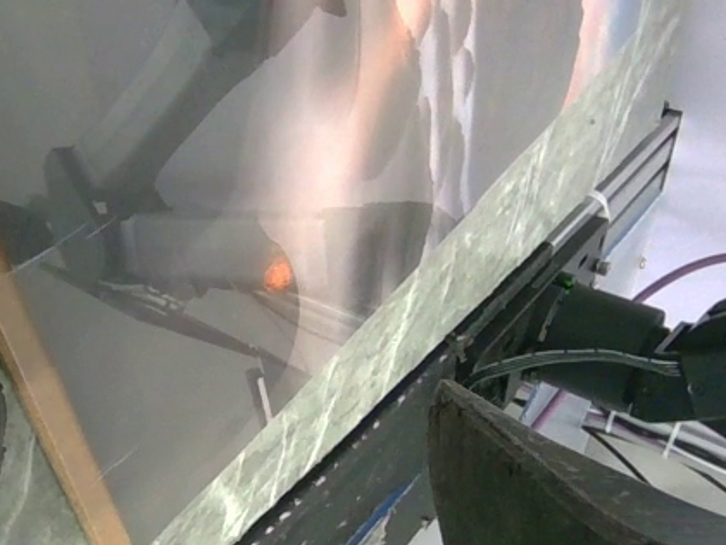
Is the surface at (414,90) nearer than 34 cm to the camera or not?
yes

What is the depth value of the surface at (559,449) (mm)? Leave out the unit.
111

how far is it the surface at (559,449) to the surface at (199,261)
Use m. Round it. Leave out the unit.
0.10

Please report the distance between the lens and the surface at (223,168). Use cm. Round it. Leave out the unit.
18

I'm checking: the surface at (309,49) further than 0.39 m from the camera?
no

